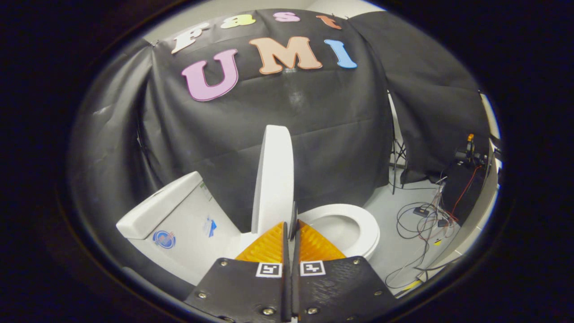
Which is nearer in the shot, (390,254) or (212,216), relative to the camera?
(212,216)

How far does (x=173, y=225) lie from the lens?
0.612ft

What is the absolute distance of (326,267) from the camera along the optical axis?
63 millimetres

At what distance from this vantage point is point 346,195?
33.52 inches

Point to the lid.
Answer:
(273, 179)

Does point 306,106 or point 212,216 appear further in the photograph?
point 306,106

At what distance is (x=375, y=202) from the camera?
958mm

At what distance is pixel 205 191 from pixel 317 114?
0.640m

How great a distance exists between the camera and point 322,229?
0.499 meters

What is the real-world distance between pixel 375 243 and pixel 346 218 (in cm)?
15.9

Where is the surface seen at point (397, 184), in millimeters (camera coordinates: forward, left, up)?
(1074, -968, -179)

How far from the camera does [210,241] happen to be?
28.1 cm

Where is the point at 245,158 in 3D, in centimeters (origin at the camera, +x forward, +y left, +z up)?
(67.7, 21.2, 4.8)

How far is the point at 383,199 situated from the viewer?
0.958 metres

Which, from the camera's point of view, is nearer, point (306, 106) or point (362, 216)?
point (362, 216)

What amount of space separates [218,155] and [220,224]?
0.399m

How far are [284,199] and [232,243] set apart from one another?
0.379 m

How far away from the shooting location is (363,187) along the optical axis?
2.867 ft
